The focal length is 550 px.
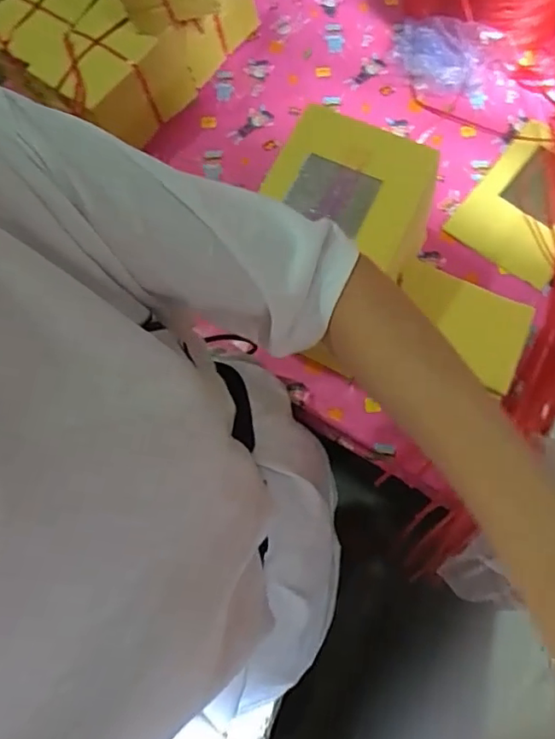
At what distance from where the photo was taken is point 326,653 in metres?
1.229

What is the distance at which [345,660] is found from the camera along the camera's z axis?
1198mm

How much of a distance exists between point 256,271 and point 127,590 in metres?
0.157

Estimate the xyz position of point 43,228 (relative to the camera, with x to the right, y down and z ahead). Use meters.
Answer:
(-0.097, -0.061, 0.240)

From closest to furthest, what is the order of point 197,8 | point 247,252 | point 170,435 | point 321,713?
point 170,435 < point 247,252 < point 197,8 < point 321,713

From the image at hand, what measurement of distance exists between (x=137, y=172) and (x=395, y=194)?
0.385 m

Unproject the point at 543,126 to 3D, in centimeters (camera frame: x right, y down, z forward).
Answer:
(38.6, -35.3, 72.3)

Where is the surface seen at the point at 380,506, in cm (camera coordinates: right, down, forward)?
(26.3, 33.4, 138.4)

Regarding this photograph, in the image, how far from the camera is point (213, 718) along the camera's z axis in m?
0.429

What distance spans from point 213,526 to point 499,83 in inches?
30.46

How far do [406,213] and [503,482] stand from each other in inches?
16.08

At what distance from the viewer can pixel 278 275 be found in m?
0.297

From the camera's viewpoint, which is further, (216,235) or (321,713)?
(321,713)

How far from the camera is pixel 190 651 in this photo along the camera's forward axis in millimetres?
265

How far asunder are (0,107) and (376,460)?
0.587m

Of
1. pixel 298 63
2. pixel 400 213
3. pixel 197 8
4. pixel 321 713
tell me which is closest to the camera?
pixel 400 213

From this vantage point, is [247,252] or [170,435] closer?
[170,435]

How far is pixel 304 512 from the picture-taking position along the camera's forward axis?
20.26 inches

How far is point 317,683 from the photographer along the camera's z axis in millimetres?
1212

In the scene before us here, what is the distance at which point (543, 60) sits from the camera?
73.8 centimetres

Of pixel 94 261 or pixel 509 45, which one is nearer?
pixel 94 261

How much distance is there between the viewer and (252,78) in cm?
83.9

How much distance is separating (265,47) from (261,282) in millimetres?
748
